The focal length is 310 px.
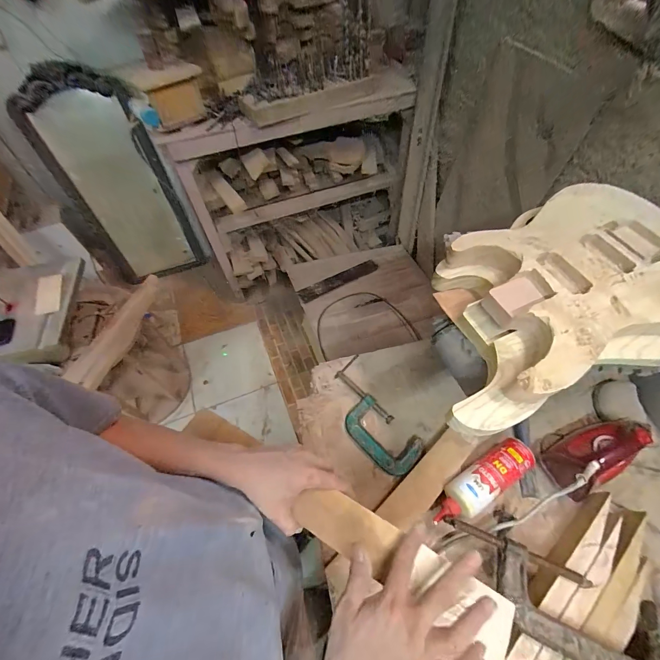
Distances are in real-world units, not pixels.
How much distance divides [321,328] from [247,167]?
0.66 metres

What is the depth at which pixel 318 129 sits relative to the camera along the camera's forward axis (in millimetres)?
1132

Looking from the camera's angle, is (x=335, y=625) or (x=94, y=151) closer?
(x=335, y=625)

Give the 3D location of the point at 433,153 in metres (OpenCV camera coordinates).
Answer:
(0.429, -0.736, 1.308)

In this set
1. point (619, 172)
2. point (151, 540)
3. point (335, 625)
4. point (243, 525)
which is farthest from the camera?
point (619, 172)

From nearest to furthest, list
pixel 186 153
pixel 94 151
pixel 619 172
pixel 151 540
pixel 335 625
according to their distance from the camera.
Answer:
1. pixel 151 540
2. pixel 335 625
3. pixel 619 172
4. pixel 186 153
5. pixel 94 151

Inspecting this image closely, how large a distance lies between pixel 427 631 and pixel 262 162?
126.4 cm

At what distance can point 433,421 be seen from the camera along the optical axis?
70.4 cm

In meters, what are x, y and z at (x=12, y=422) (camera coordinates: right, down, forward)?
(-0.209, 0.061, 0.207)

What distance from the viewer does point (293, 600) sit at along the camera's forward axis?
0.44 m

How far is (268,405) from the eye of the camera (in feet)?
4.76

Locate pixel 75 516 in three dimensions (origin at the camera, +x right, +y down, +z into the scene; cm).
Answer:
(-15.8, 11.6, 19.5)

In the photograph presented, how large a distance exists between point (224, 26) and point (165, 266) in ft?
3.93

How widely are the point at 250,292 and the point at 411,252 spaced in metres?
0.85

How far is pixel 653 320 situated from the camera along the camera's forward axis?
16.79 inches

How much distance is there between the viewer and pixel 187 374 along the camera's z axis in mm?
1439

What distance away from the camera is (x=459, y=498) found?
55.9 centimetres

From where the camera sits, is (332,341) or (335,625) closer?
(335,625)

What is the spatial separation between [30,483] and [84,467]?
0.04 meters

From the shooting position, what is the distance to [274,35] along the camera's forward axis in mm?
888

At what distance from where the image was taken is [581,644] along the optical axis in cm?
45.4

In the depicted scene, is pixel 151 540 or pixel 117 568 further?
pixel 151 540

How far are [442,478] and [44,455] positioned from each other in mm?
614
